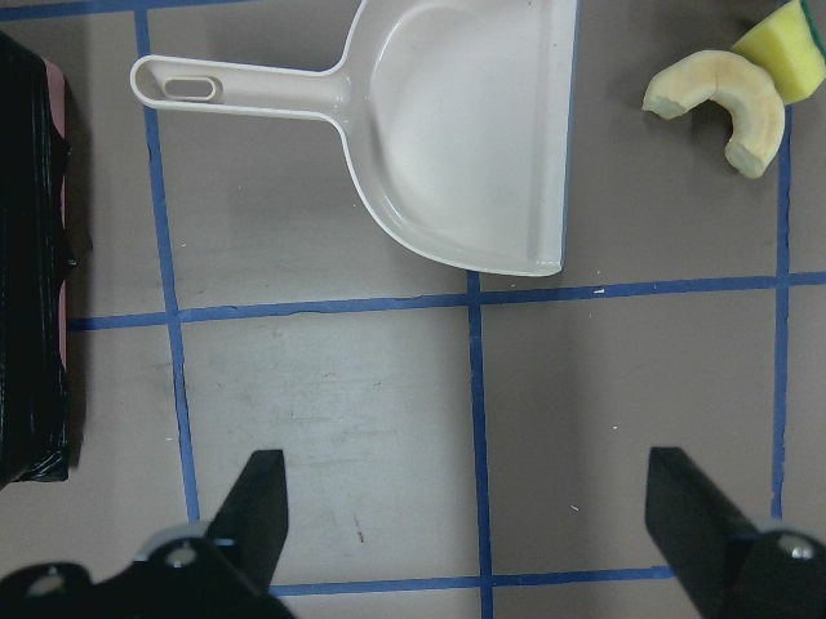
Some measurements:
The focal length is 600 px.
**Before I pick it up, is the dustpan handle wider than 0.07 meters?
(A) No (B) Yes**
A

